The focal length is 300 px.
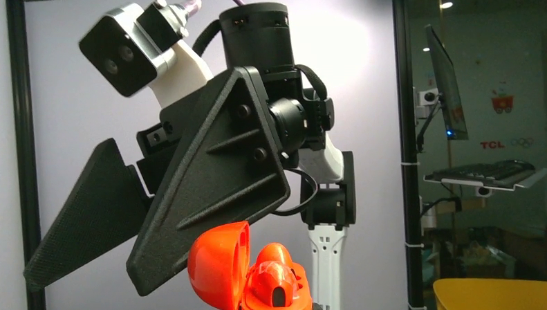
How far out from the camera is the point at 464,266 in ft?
8.662

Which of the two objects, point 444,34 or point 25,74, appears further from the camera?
point 444,34

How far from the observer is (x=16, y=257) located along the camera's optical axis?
31.39 inches

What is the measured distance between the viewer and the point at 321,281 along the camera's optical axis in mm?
482

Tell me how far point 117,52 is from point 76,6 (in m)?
0.864

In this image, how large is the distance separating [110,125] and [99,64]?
72.8cm

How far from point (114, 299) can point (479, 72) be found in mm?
2841

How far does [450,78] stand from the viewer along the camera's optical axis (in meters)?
0.688

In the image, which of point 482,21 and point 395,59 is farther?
point 482,21

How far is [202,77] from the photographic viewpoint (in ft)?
0.603

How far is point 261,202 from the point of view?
0.135m

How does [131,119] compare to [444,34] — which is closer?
[131,119]

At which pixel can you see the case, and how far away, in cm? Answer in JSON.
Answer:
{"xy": [276, 299], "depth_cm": 8.5}

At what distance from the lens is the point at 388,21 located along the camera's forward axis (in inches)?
30.10

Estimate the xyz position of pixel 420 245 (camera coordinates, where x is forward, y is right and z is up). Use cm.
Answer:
(74.6, 36.7, -22.6)

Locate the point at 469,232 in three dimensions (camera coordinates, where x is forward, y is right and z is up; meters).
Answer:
(2.613, 1.722, -0.679)

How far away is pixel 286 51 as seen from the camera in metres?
0.236

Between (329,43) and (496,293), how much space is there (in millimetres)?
736
